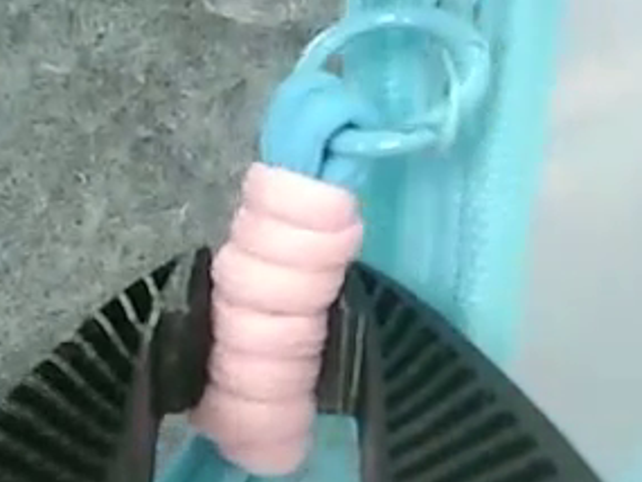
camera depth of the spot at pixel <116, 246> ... 26.8 centimeters
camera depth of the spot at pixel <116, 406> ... 10.4 centimeters
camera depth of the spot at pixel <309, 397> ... 12.4 centimeters
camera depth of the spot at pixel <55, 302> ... 26.6 centimeters
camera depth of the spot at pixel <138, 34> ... 26.7 centimeters
